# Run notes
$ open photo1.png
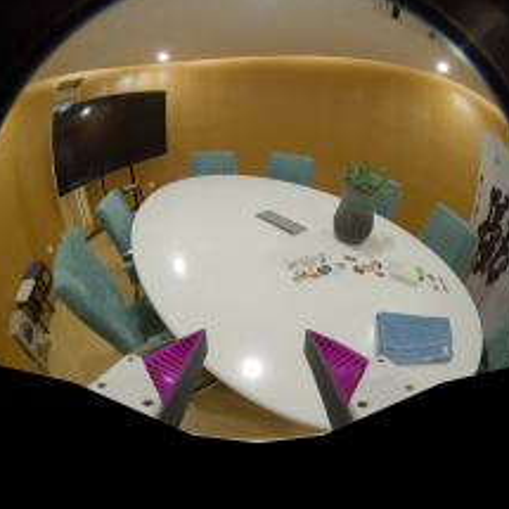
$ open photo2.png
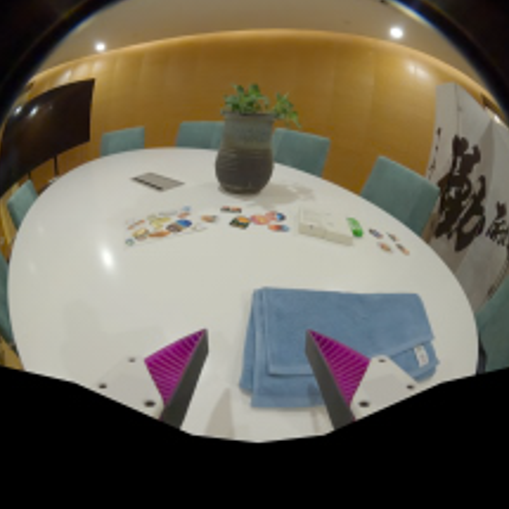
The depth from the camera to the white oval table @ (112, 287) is 31.5 cm.
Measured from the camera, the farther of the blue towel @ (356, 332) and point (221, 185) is point (221, 185).
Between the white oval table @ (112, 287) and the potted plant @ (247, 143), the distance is 53.9 cm.
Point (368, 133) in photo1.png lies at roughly 229.8 cm from the camera.
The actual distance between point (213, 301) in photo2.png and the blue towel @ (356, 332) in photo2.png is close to 23.3 cm.
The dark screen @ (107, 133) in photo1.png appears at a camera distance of 163.6 cm.
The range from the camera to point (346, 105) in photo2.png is 189.1 cm.
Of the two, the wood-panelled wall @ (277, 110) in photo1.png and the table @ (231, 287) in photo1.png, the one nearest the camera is the table.
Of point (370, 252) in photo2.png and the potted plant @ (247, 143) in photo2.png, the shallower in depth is point (370, 252) in photo2.png.
